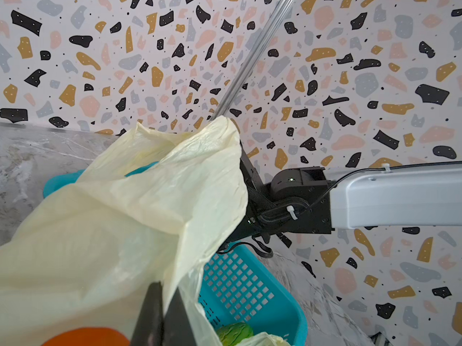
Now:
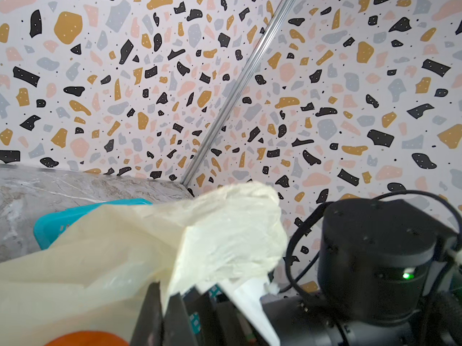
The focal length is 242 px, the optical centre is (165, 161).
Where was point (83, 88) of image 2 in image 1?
[90, 38]
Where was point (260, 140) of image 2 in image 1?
[286, 99]
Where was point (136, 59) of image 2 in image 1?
[149, 2]
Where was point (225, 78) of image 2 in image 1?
[250, 26]
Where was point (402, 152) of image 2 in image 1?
[457, 111]
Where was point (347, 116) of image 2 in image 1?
[392, 68]
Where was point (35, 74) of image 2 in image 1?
[36, 20]
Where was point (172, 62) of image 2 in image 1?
[190, 6]
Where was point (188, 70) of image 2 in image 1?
[208, 16]
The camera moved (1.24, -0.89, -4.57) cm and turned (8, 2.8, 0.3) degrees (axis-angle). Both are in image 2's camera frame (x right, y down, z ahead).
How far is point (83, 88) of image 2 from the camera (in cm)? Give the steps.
Same point in image 1: (90, 38)
Lens distortion: small, but non-square pixels can throw off triangulation
Estimated depth ≈ 61.9 cm
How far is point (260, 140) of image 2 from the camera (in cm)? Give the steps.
Same point in image 1: (286, 99)
Lens distortion: small
Without the rotation = (286, 99) rotated by (-8, -2.8, -0.3) degrees = (269, 134)
Shift in x = 269 - 260 = 9 px, too small to triangulate
Estimated depth ≈ 88.0 cm
